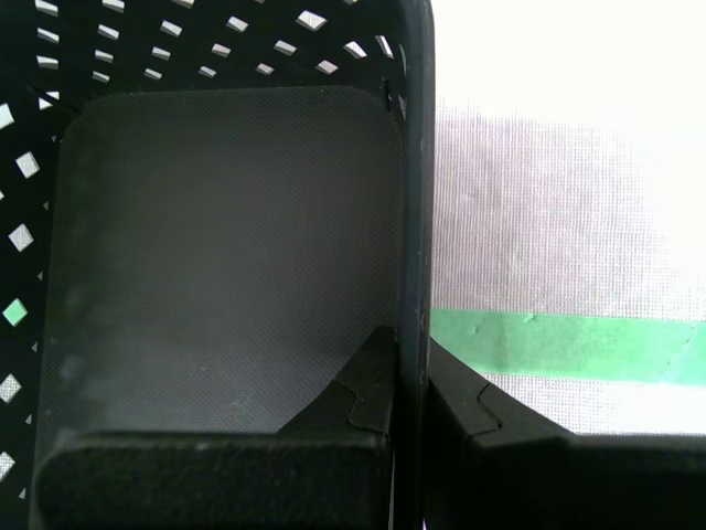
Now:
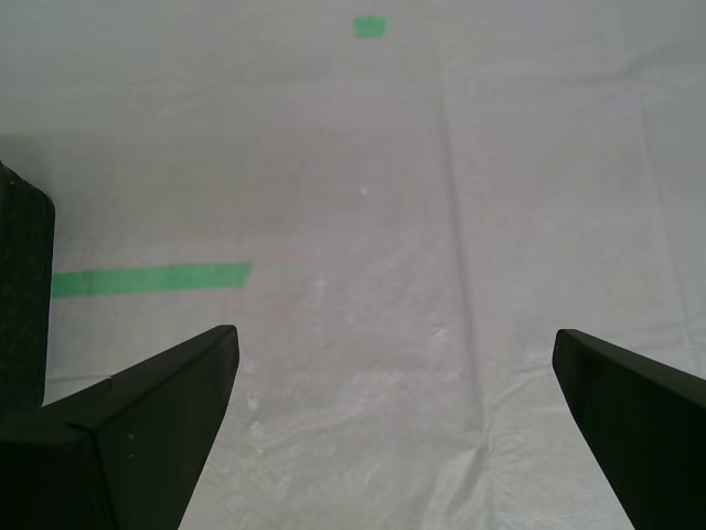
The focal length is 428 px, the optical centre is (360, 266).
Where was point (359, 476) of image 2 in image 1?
out of view
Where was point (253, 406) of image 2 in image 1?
out of view
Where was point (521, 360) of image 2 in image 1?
out of view
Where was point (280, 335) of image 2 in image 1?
out of view
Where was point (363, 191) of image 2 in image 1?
out of view
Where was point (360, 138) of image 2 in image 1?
out of view
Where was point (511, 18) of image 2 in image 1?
out of view
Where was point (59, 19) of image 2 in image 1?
out of view
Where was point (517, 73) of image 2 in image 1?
out of view
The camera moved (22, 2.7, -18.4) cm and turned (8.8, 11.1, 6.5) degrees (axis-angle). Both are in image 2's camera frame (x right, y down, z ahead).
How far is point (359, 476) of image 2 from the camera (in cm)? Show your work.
Same point in image 1: out of view, so can't triangulate
Depth ≈ 29.4 cm
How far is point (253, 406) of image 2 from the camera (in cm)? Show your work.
Same point in image 1: out of view, so can't triangulate
Depth ≈ 30.1 cm
